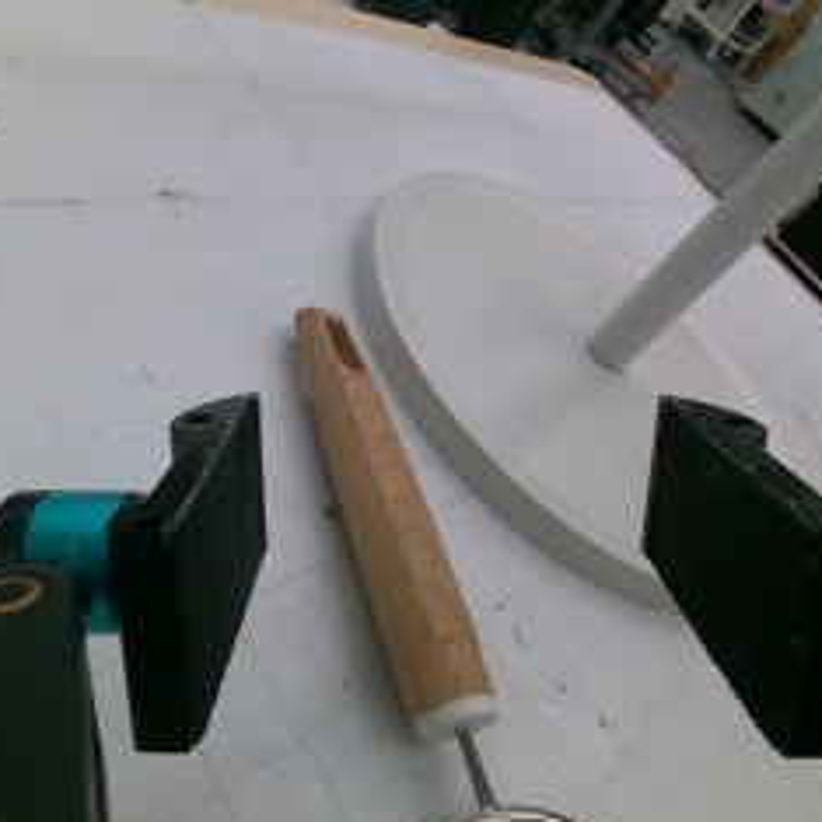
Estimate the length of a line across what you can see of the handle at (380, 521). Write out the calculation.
Real size ≈ 1.8 cm
Endpoints: (352, 531), (425, 507)
Size in pixels = sqrt((425 - 352)^2 + (531 - 507)^2) = 77 px
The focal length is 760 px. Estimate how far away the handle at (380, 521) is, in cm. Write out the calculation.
Depth = focal length * real size / size in pixels = 760 * 1.8 / 77 = 17.8 cm
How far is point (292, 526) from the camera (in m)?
0.184
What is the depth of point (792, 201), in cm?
24.2
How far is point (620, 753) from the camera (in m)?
0.192
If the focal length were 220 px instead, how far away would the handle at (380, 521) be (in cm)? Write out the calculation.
Depth = focal length * real size / size in pixels = 220 * 1.8 / 77 = 5.1 cm
